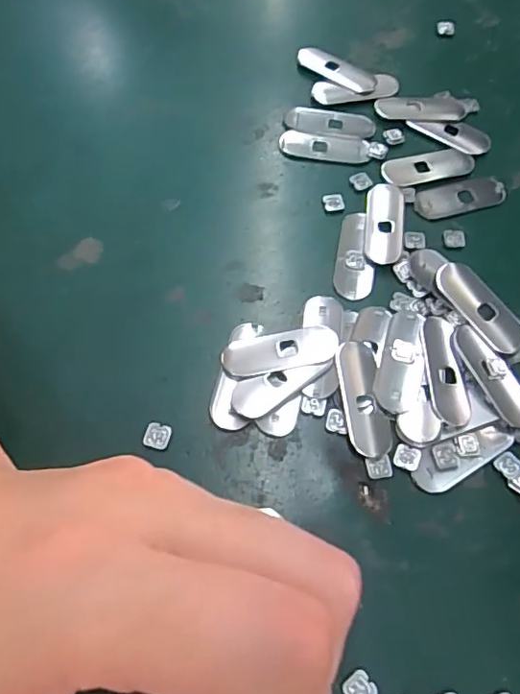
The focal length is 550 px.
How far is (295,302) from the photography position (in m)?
0.26

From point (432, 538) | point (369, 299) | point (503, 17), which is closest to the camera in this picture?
point (432, 538)

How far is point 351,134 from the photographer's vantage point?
11.89 inches

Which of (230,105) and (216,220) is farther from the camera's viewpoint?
(230,105)

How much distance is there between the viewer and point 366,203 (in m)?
0.28

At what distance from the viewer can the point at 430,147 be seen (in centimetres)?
30.1

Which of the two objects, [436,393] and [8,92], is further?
[8,92]

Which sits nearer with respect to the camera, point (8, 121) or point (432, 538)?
point (432, 538)

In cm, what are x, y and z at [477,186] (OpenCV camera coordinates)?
(11.6, -8.6, 29.2)

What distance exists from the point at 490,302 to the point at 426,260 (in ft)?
0.12

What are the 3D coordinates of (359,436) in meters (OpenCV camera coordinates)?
(0.042, 0.038, 0.231)

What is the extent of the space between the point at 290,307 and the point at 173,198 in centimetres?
8.6

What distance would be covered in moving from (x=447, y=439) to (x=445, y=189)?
5.38 inches

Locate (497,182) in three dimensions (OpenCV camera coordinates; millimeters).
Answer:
(126, -87, 292)

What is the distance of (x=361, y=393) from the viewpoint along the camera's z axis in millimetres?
237

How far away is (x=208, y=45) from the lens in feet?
1.07

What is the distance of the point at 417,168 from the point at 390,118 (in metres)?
0.04

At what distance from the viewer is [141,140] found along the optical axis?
29.6cm

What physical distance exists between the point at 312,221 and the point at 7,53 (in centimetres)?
21.1

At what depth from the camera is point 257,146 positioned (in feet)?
0.97

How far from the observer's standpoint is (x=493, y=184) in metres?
0.29

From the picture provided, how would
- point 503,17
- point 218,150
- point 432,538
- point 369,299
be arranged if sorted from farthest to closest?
point 503,17 > point 218,150 > point 369,299 > point 432,538

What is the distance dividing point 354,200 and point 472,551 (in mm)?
174
